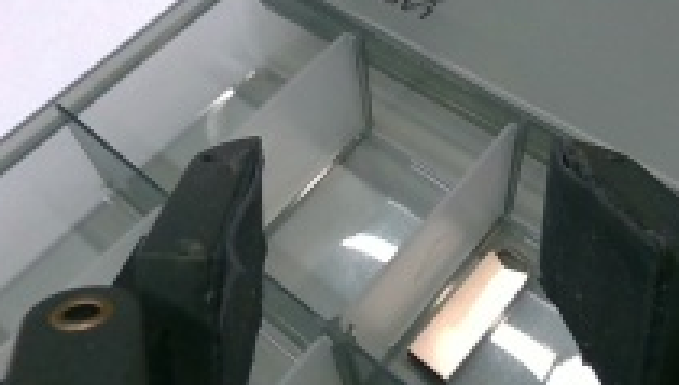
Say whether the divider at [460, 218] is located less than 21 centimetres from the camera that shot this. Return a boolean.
true
